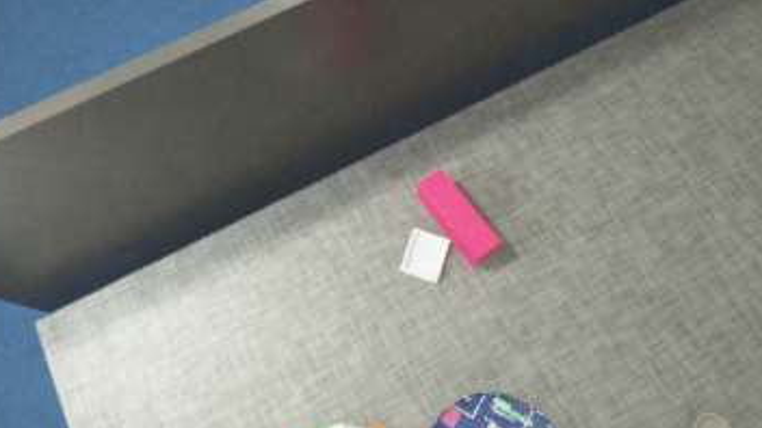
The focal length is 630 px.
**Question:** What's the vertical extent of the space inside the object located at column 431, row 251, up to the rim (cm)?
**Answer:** 1.1 cm.

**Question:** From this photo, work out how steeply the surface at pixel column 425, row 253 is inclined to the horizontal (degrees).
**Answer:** 1°.

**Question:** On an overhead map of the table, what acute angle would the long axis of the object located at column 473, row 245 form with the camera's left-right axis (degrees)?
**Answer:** 54°.

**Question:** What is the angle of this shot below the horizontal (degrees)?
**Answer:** 74°.

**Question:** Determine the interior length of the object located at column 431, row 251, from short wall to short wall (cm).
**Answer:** 6.0 cm.

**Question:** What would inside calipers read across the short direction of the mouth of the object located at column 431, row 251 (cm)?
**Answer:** 4.9 cm.

